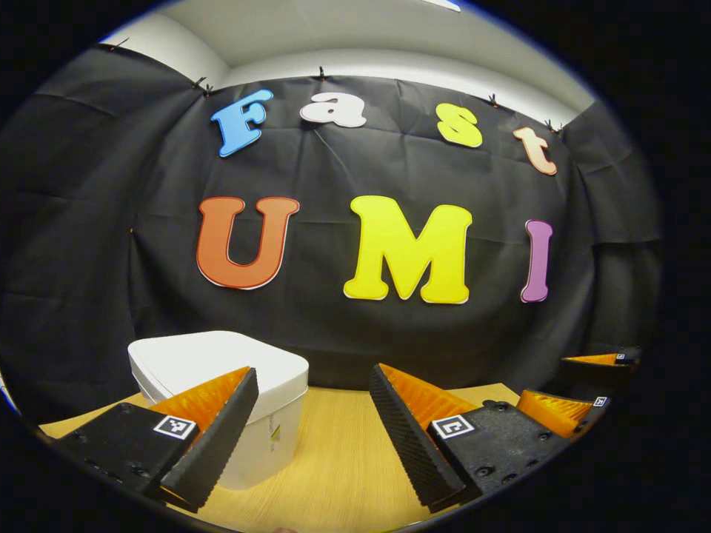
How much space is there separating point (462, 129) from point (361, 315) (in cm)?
81.8

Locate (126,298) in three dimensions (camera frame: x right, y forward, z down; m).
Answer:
(-0.699, 0.467, 0.111)

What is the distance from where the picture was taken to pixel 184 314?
53.9 cm

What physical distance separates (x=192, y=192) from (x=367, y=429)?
88.0 cm

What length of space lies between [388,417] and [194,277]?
639mm

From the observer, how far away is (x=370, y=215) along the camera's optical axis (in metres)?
0.604

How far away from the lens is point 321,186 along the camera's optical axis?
61.1 cm

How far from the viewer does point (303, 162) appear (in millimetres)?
612

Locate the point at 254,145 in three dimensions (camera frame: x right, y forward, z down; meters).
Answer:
(-0.297, 0.597, -0.433)

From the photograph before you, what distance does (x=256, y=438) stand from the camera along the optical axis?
18.2cm

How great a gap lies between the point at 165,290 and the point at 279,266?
37.1cm

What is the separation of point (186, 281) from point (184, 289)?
28mm

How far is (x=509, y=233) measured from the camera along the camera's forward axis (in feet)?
2.078

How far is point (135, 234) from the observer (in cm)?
50.2

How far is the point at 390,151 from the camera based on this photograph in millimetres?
631

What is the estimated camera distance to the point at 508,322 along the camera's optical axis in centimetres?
62.8

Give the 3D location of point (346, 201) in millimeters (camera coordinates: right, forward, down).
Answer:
(-19, 608, -195)

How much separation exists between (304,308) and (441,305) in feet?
1.204
